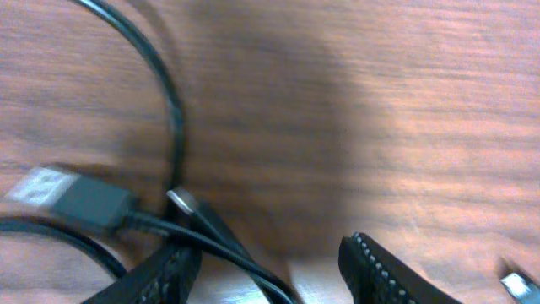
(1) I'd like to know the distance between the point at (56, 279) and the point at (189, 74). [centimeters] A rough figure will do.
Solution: 8cm
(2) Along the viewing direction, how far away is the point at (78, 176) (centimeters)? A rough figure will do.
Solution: 9cm
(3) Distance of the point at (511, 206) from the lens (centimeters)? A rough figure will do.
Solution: 12cm
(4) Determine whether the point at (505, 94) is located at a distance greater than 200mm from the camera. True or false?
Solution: false
